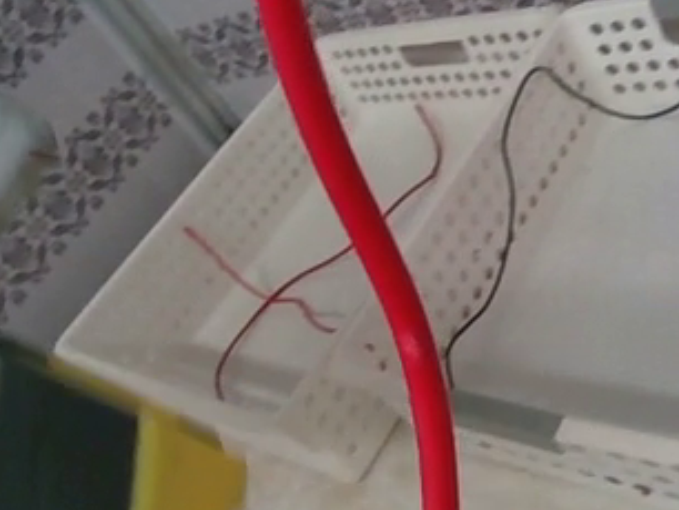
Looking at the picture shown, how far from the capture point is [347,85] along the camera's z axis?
75.8cm

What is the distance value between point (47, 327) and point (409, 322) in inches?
32.76

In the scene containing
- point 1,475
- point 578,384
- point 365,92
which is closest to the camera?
point 1,475

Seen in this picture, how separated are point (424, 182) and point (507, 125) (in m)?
0.146

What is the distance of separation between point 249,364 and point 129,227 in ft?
1.115

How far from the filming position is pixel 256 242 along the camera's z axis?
0.716 metres

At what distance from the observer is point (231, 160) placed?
0.698 metres

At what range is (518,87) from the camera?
518 millimetres

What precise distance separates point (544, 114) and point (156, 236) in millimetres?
298

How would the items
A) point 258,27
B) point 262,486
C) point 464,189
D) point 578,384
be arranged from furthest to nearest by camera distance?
point 258,27 → point 262,486 → point 464,189 → point 578,384

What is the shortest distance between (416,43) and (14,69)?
1.261 ft

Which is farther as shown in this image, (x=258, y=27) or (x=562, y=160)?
(x=258, y=27)

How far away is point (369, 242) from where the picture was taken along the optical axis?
0.208 ft

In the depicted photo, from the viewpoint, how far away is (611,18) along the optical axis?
0.532 m

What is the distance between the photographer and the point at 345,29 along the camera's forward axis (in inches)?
30.80

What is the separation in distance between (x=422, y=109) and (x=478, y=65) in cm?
8.2

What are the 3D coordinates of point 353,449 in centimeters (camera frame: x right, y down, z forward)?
(0.8, 10.6, 47.6)

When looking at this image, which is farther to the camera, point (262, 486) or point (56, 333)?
point (56, 333)

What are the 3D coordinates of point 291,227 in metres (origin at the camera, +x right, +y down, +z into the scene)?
(-0.037, -0.022, 0.718)

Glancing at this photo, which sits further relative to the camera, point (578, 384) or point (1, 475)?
point (578, 384)

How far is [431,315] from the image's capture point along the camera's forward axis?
48.7 centimetres

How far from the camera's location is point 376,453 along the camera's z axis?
488mm

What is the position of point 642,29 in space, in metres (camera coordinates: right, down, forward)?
(0.187, -0.139, 0.526)
